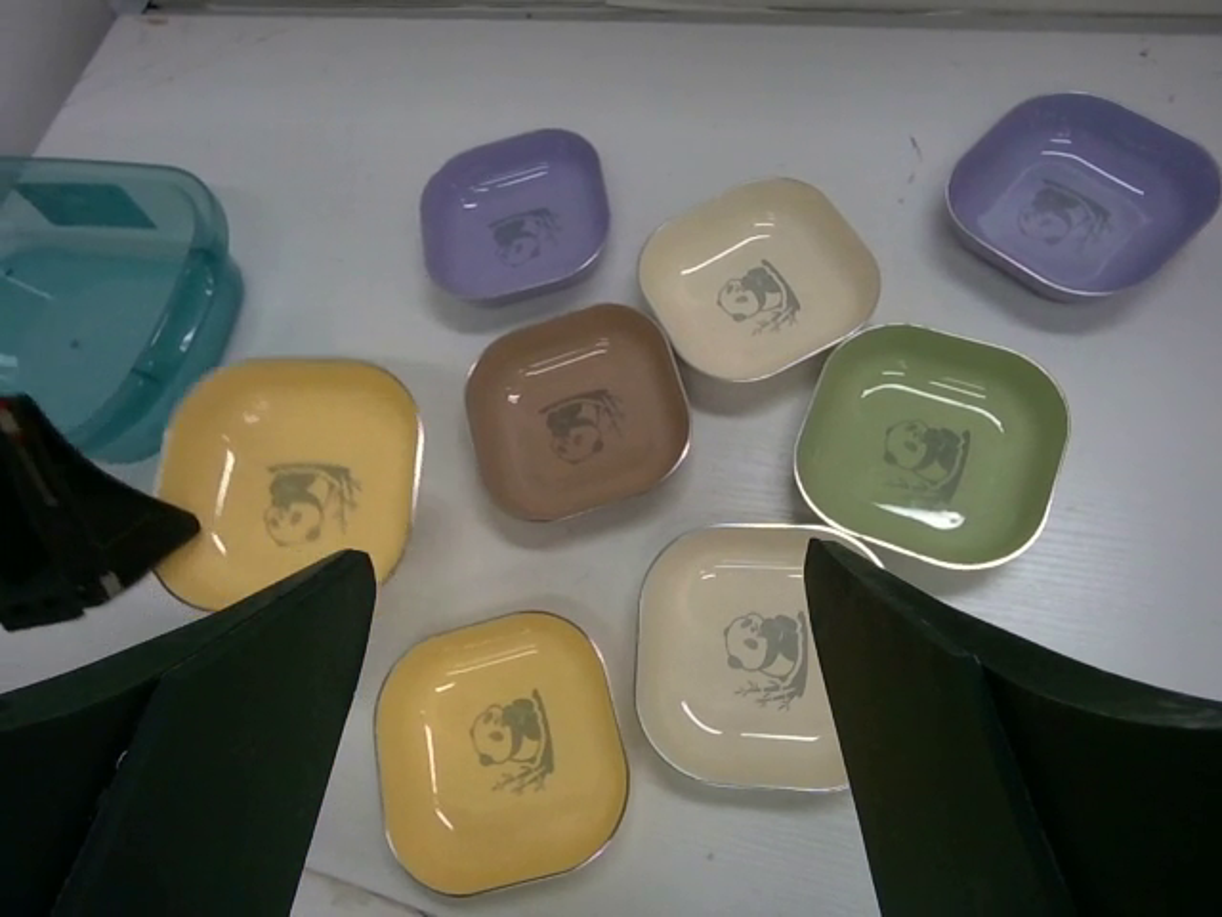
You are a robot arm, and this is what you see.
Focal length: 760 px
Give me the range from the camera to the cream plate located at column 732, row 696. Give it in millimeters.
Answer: 440 millimeters.
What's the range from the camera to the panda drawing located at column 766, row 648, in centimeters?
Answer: 44.6 centimeters.
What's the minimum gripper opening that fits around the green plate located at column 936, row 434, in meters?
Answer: 0.143 meters.
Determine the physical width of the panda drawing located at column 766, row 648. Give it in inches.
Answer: 1.8 inches.
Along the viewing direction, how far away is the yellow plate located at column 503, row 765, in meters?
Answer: 0.443 meters.
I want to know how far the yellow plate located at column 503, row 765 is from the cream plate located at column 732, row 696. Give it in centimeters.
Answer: 14.1 centimeters.
